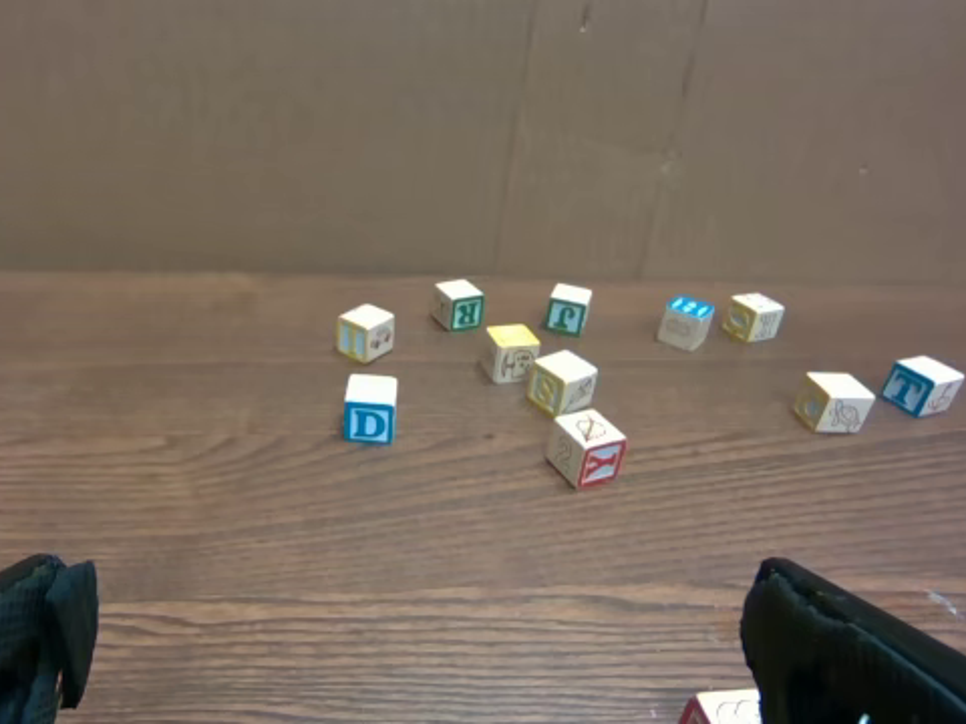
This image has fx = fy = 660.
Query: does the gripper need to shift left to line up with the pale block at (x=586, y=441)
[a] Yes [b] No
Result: [b] No
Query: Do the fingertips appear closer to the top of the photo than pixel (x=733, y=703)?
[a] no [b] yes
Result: [b] yes
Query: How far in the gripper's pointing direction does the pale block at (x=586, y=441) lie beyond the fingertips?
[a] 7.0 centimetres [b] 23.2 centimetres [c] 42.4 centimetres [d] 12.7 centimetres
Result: [b] 23.2 centimetres
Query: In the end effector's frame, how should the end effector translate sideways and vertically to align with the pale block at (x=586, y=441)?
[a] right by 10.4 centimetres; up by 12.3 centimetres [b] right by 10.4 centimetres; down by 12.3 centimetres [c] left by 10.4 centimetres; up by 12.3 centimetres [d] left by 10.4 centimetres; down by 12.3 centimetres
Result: [b] right by 10.4 centimetres; down by 12.3 centimetres
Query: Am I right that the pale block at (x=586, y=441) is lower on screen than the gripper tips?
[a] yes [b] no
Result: [b] no
